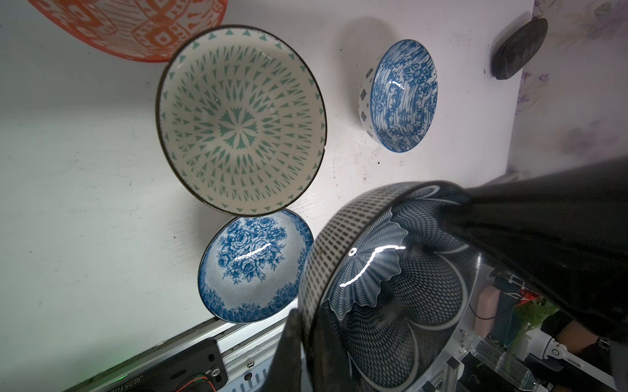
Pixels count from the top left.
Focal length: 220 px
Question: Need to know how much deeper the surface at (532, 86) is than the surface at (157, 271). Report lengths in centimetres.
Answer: 34.8cm

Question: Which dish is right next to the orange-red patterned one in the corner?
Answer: the cream dish with green triangles

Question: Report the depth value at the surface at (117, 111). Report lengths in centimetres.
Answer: 18.2cm

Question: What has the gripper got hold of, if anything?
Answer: a dark patterned bowl

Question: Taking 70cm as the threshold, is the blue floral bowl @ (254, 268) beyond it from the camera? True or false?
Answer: False

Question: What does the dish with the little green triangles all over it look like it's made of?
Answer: It looks like glazed ceramic.

